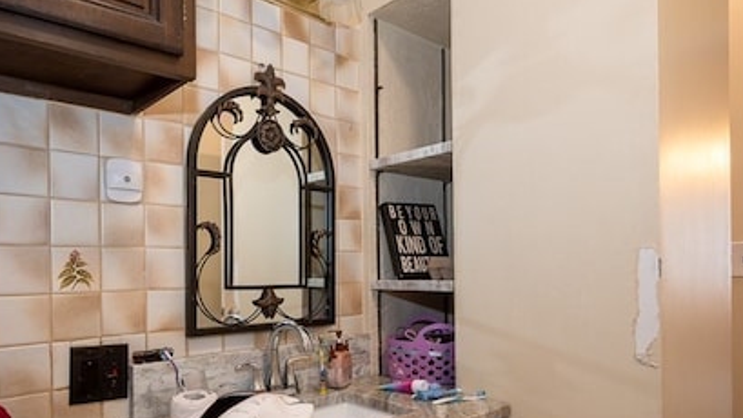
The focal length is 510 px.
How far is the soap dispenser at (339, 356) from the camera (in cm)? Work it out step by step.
Edge pixels: (339, 329), (339, 389)
Actual size ≈ 16.8 cm
Size in the image = 389 - 329 = 60 px
Distance = focal length · actual size / size in the image = 510 · 16.8 / 60 = 142.8 cm
